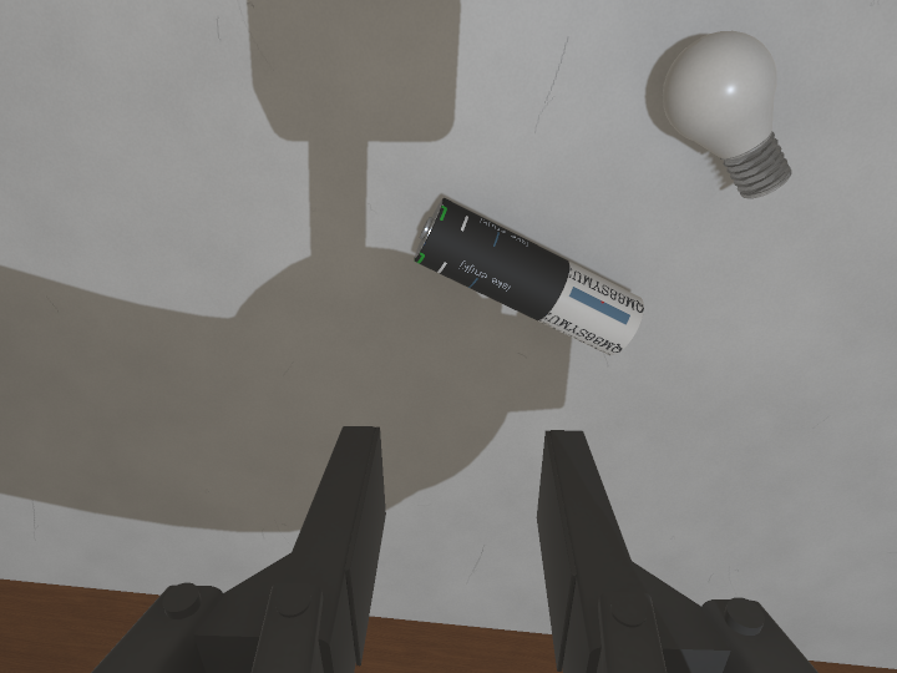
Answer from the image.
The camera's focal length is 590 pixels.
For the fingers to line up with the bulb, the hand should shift 6.3 cm right.
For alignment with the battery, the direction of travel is right.
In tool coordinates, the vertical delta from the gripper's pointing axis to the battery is 1.5 cm up.
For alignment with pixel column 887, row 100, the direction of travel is right.
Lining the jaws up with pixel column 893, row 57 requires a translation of 11.5 cm right and 7.2 cm up.
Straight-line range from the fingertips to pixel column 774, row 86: 12.0 cm.
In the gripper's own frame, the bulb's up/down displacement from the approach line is 6.3 cm up.
